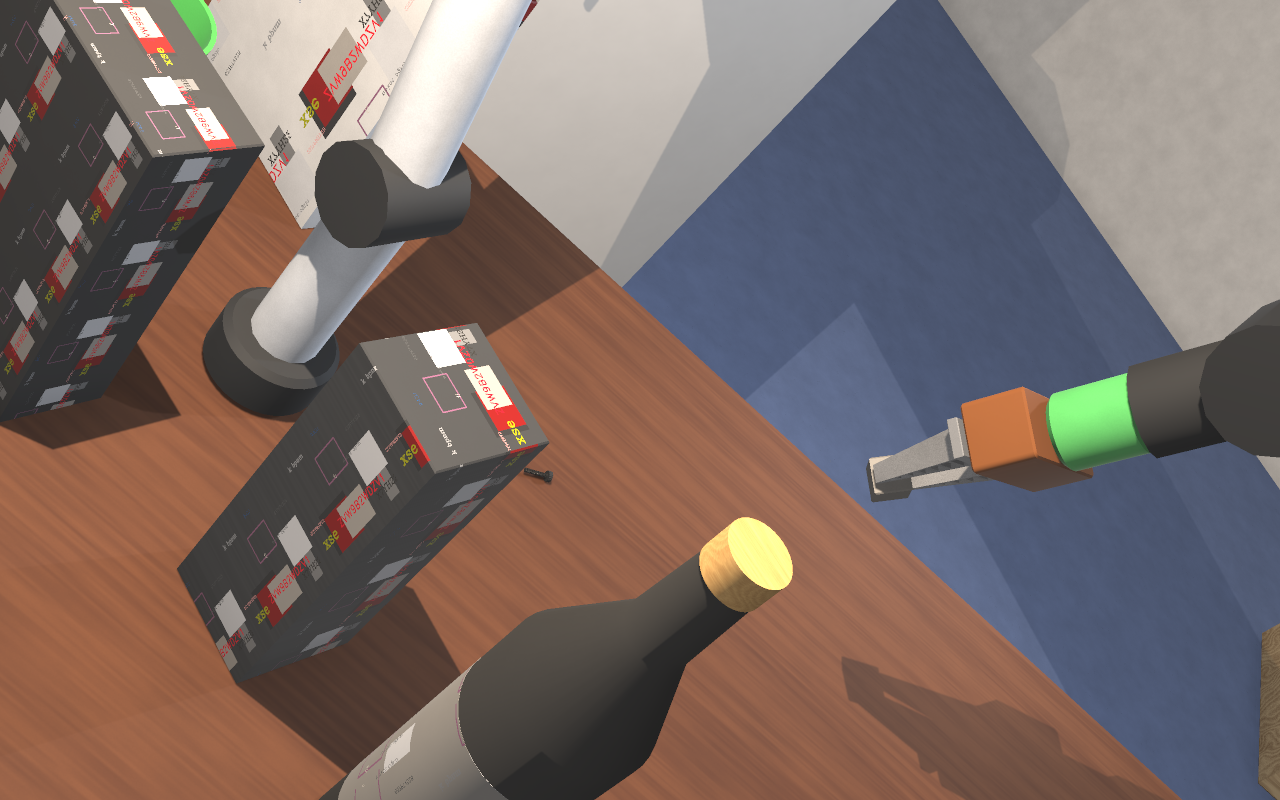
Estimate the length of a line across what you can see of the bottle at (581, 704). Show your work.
Real span ≈ 7.4 cm
Edges: (514, 628), (637, 769)
Span in the image = √((637 - 514)² + (769 - 628)²) = 187 px
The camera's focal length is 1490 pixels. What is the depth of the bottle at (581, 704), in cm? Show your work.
Distance from the camera = focal length × real span / span in the image = 1490 × 7.4 / 187 = 59.0 cm
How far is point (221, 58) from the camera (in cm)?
96.3
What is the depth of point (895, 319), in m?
2.869
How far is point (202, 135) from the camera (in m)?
0.635
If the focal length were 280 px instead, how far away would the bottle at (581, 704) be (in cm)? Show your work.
Distance from the camera = focal length × real span / span in the image = 280 × 7.4 / 187 = 11.1 cm
